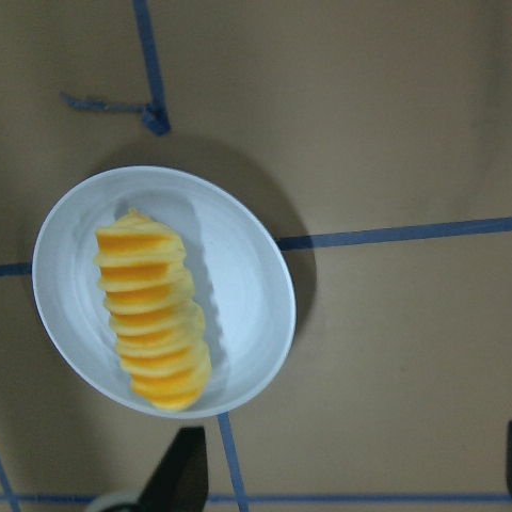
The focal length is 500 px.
how much further forward from the gripper tips to the plate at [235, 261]
around 214 millimeters
Vertical offset of the plate w.r.t. gripper axis, end-effector frame.
30 millimeters up
In which direction and by how much should the end effector translate sideways to align with the plate?
73 millimeters to the left
